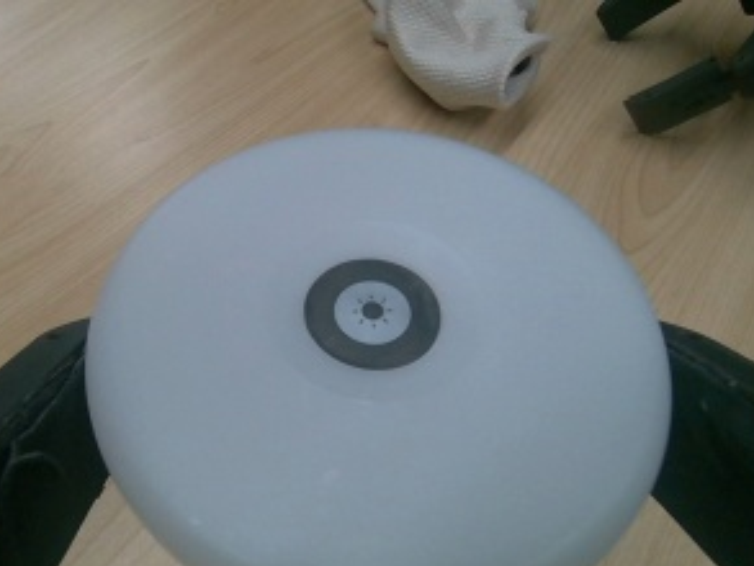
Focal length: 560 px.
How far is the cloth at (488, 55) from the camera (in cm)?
27.2
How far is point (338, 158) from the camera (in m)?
0.087
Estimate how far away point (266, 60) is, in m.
0.323
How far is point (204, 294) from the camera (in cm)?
7.3
